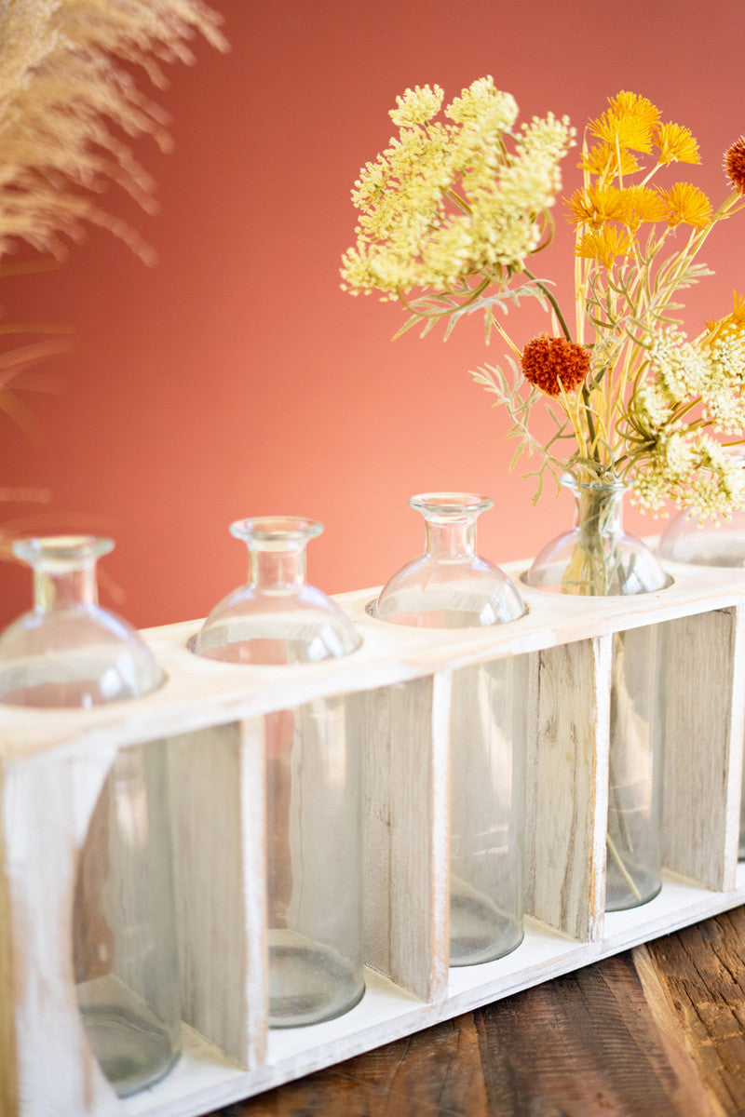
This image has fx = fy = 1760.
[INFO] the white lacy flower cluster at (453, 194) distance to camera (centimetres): 74.4
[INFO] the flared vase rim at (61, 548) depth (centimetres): 62.2
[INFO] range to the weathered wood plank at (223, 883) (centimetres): 66.5
